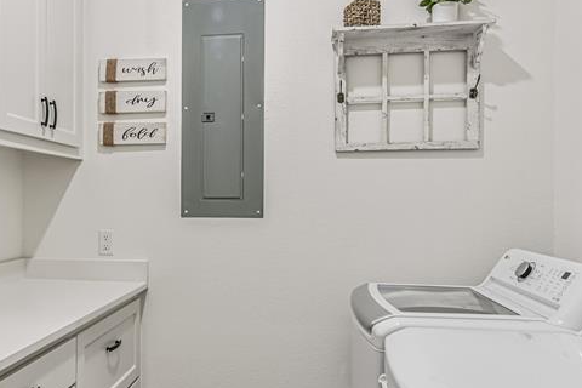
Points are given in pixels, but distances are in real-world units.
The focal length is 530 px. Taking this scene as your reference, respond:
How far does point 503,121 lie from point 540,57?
0.90 feet

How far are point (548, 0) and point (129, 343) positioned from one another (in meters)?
2.12

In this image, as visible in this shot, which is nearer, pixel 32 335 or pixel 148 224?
pixel 32 335

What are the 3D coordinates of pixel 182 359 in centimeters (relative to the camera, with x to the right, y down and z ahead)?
(-48, 71, 223)

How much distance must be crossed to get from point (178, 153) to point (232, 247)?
464 mm

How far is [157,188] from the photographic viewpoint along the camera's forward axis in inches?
87.2

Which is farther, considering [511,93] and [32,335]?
[511,93]

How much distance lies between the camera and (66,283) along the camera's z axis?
2152mm

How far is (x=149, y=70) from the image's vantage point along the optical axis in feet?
7.17

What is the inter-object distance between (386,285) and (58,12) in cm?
163

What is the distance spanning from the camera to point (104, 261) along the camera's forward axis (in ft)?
7.25

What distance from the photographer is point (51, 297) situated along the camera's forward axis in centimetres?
185

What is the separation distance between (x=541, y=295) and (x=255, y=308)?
3.44 feet

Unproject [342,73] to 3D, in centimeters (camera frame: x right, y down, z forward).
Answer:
(19, -48, 214)

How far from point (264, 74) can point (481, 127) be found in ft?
2.88

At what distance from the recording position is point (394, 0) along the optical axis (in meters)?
2.16

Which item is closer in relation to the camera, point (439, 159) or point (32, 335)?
point (32, 335)

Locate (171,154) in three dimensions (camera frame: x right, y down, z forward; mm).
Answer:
(-525, -170, 2212)

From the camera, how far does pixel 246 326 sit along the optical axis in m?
2.21

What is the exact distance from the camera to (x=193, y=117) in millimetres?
2198

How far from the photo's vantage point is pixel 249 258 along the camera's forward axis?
2211 millimetres
